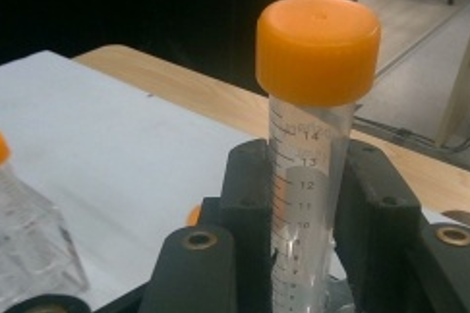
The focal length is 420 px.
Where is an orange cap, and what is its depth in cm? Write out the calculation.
Pixel: (320, 29)
Edges: (256, 51), (376, 51)
Apparent size = 376 - 256 = 120 px
Actual size: about 1.8 cm
Distance = focal length * actual size / apparent size = 420 * 1.8 / 120 = 6.3 cm
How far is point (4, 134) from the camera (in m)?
0.408
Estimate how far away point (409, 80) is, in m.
2.074
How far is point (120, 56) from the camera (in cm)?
59.0
